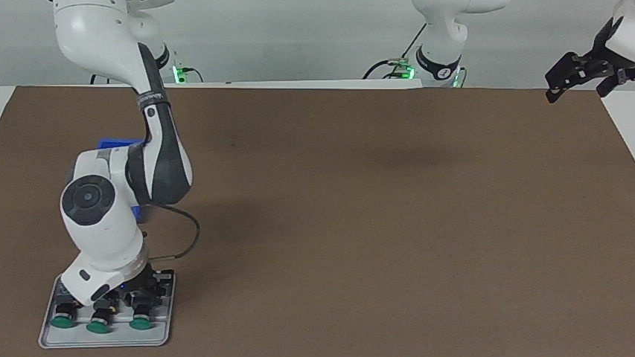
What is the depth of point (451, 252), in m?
0.964
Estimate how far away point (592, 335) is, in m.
0.869
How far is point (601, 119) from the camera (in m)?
1.203
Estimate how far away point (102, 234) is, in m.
0.609
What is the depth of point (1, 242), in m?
0.958
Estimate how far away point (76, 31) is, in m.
0.679
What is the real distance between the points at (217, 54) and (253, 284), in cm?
126.6
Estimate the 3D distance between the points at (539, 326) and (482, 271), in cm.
14.0
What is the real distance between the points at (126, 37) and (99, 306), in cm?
49.5
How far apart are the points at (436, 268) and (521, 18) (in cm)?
137.4
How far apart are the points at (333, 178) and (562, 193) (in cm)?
53.0
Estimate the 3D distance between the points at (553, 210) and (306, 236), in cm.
56.1
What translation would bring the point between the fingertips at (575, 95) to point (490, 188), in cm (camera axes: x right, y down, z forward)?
-1.9, 16.4, 28.6
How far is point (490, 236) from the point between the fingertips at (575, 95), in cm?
34.4
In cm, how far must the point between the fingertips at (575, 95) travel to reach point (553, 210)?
35.2
